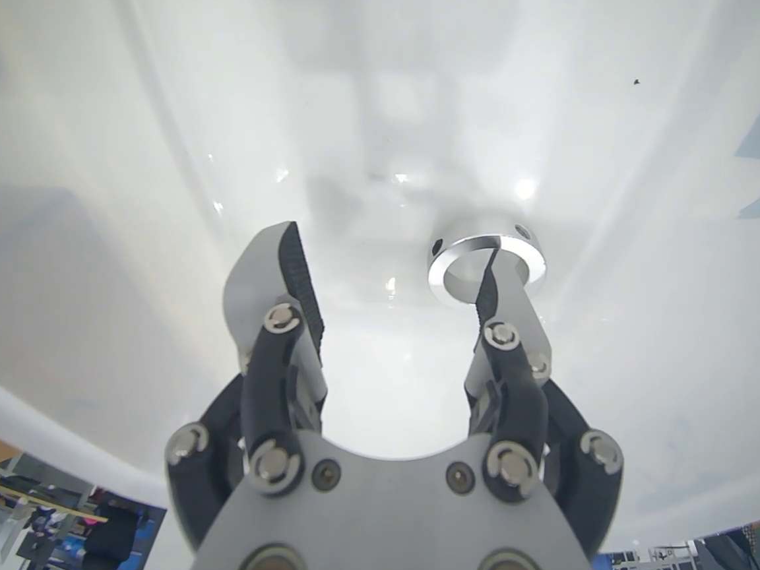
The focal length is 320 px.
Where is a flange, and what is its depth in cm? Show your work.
Location: (460, 252)
Edge pixels: (427, 274), (537, 239)
Apparent size = √((537 − 427)² + (274 − 239)²) = 115 px
Physical size ≈ 4.7 cm
Depth = focal length × physical size / apparent size = 320 × 4.7 / 115 = 13.1 cm
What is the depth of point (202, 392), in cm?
26.3
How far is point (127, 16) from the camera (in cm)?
9.4
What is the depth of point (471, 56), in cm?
9.4
